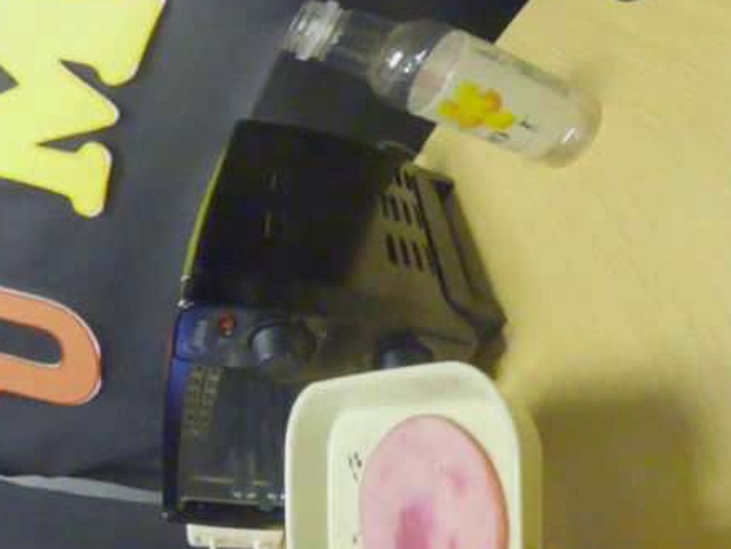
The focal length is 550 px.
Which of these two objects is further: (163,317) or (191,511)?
(163,317)

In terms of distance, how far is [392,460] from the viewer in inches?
7.80

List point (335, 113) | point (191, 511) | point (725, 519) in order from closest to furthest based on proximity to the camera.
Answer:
point (725, 519), point (191, 511), point (335, 113)

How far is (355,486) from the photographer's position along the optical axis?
0.730 feet

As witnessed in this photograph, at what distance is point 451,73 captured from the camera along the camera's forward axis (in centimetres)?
26.7

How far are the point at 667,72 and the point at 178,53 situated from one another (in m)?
0.50

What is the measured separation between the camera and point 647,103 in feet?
0.87

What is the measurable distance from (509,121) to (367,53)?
9.2 centimetres

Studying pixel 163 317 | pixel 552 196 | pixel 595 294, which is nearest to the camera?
pixel 595 294

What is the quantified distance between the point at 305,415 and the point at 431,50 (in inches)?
8.69

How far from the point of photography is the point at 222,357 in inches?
11.29

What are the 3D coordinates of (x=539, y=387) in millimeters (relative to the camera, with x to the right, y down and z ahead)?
(98, 72, 283)

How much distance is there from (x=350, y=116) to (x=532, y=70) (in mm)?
344

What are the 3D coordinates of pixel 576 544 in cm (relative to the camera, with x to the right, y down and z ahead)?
(10.0, 15.4, 21.9)

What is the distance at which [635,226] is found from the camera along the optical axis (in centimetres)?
24.9

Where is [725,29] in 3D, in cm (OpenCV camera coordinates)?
(18.2, -16.9, 21.9)

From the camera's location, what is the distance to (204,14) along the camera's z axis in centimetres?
50.9

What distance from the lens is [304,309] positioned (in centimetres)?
27.4

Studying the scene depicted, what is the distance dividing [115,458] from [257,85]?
87.5 centimetres

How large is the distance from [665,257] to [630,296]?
0.03 metres

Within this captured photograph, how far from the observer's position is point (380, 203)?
0.38 metres

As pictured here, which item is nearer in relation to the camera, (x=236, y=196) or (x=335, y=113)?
(x=236, y=196)

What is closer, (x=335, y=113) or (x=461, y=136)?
(x=461, y=136)
